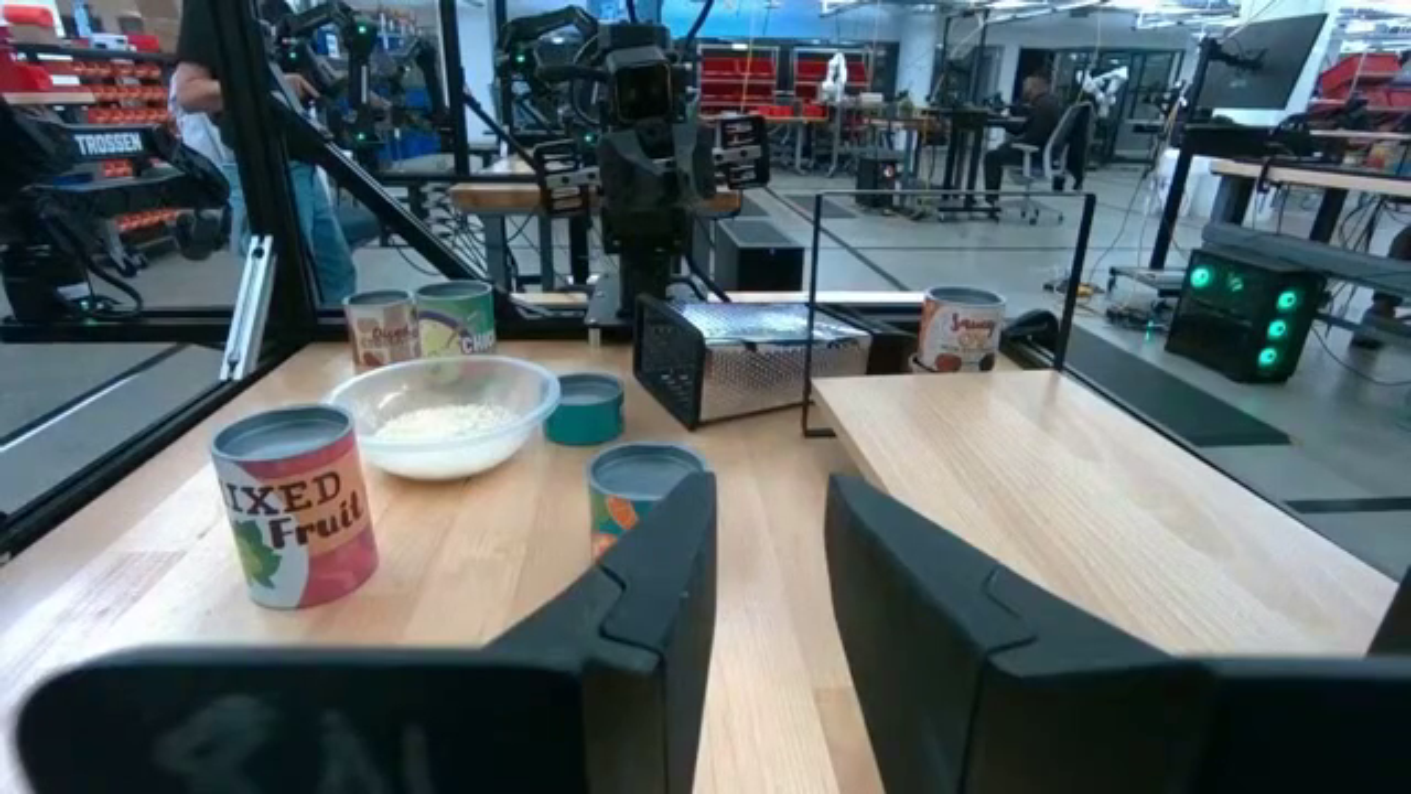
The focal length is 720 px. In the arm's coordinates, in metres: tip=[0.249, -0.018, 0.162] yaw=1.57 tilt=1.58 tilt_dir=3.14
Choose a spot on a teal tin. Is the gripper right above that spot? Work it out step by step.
Teal tin: pixel (585, 420)
Going straight down, the gripper lands: below the picture
Gap right in the picture ≈ -0.096 m
Gap up in the picture ≈ 0.385 m
Picture right, in the arm's axes = (cos(yaw), sin(yaw)) = (cos(1.57), sin(1.57)) = (0.001, 1.000)
Picture up, in the arm's axes = (-sin(yaw), cos(yaw)) = (-1.000, 0.001)
Move = gap right · picture right + gap up · picture up = -0.096 · (0.001, 1.000) + 0.385 · (-1.000, 0.001) = (-0.385, -0.096) m
Goal = tip + move = (0.249, -0.018) + (-0.385, -0.096) = (-0.136, -0.114) m
Distance to move = √((-0.385)² + (-0.096)²) = 0.397 m
Lined up (within 0.02 m)? 0.397 ≥ 0.02, so no
